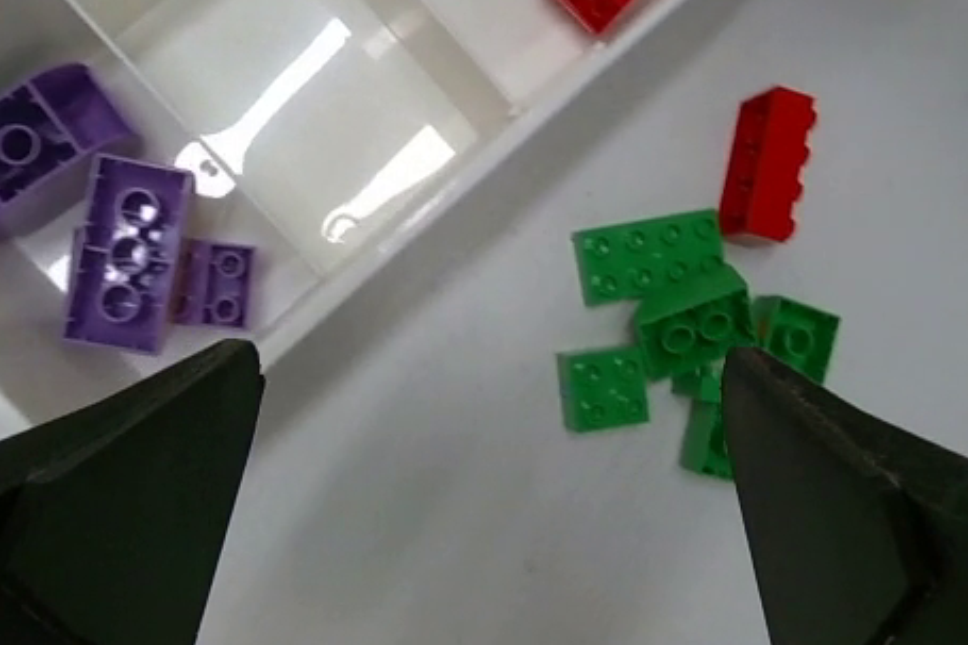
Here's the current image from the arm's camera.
Query: Is the purple brick at pixel <218, 271> located at a straight-line distance of at most 9 cm from the gripper's fingertips?
(A) Yes
(B) No
Result: B
Query: Is the green four-stud lego at pixel <601, 379> positioned left of the gripper?
(A) No
(B) Yes
Result: A
Query: Going by the image alone, is the purple brick at pixel <218, 271> on the right or the left of the long red lego at pixel <760, 192>?
(A) right
(B) left
Result: B
Query: In terms of the image's left and right, which way does the green four-stud lego at pixel <601, 379> go to reach the purple lego at pixel <9, 164>?
(A) left
(B) right
Result: A
Query: To be placed on the green four-stud lego at pixel <601, 379>, does the long red lego at pixel <760, 192> have to go down or up in the frame?
(A) up
(B) down
Result: B
Query: Please state whether the green four-stud lego at pixel <601, 379> is down or up from the purple lego at pixel <9, 164> in the image frame.
(A) up
(B) down
Result: B
